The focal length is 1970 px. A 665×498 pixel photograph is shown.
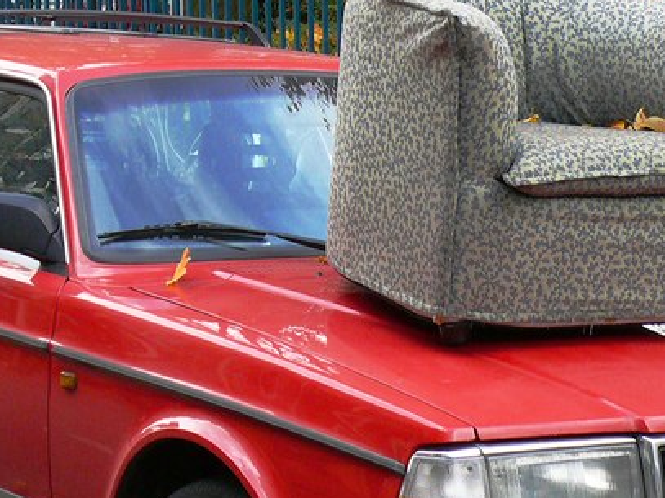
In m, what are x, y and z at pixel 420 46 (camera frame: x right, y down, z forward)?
(0.21, -0.48, 4.72)

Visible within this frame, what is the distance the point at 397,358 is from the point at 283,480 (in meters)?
0.39

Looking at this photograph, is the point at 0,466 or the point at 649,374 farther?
the point at 0,466

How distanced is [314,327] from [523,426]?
81cm

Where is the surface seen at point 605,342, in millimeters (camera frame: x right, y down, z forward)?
(682, 233, 4902)

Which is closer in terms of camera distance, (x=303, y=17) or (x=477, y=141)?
(x=477, y=141)

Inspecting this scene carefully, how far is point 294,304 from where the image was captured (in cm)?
505

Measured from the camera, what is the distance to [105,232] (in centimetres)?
545

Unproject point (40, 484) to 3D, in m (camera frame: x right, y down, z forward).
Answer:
(-0.80, 0.64, 5.38)

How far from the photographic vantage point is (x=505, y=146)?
4.70m

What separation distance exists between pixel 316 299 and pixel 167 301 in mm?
385

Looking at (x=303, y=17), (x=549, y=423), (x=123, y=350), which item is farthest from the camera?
(x=303, y=17)

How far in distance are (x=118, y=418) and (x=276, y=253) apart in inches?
31.7

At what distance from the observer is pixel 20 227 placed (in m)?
5.34

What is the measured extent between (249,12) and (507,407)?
9311mm

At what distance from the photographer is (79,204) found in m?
5.48

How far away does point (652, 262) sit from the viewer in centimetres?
493

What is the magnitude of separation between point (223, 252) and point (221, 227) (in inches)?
4.1

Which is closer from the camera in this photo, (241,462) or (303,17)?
(241,462)

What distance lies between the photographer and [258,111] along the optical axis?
19.4ft

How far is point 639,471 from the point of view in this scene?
4229mm

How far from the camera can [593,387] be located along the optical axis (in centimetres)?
444

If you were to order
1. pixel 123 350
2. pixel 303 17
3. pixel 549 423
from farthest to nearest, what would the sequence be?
pixel 303 17 → pixel 123 350 → pixel 549 423
